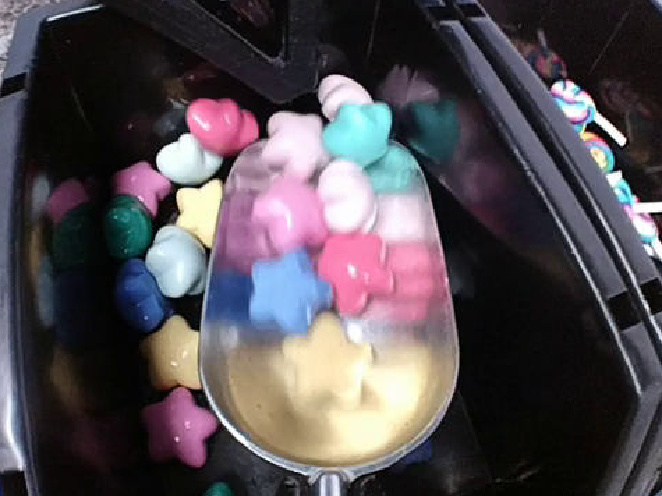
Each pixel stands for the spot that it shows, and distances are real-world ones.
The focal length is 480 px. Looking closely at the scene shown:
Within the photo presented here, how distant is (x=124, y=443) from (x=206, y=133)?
96 mm

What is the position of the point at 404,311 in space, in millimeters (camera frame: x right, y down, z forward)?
(17, 15, 112)

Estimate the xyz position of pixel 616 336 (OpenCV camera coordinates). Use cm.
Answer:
(5.2, 1.6, 7.6)

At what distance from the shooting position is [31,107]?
94 mm

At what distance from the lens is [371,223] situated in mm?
125

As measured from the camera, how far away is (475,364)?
13.0 cm

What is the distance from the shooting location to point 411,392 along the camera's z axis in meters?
0.099

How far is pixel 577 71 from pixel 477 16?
11.3 centimetres

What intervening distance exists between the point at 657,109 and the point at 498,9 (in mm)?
88

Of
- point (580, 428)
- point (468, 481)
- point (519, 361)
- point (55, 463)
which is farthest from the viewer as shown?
point (468, 481)

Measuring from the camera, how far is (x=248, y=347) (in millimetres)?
103

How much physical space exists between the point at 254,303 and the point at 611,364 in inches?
3.09

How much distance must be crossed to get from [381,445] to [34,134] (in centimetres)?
10.3

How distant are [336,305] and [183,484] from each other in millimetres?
75

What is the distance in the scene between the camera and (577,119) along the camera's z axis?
0.621 feet

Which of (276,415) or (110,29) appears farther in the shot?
(110,29)

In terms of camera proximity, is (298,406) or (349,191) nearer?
(298,406)

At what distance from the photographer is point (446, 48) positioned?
0.111 meters

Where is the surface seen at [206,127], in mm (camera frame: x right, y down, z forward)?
(-40, -39, 146)

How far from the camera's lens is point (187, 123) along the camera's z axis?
14.8 cm

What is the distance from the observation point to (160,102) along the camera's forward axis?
0.146 m

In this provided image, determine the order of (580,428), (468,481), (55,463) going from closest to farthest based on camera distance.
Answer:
1. (55,463)
2. (580,428)
3. (468,481)

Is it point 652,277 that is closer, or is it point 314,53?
point 652,277
